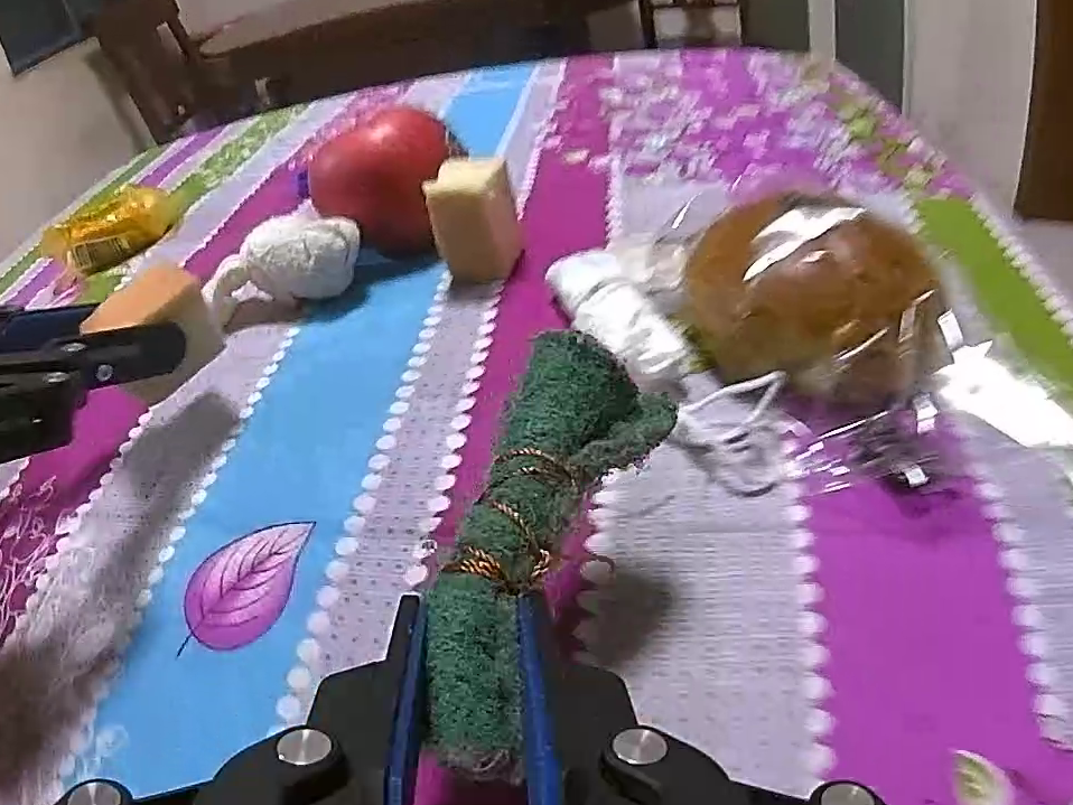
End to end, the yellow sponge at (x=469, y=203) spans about 5 centimetres.
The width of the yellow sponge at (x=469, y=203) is 4 centimetres.
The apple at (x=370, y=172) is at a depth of 30 centimetres.
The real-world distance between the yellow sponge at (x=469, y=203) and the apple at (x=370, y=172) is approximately 6 centimetres.
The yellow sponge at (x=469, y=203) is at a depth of 27 centimetres.
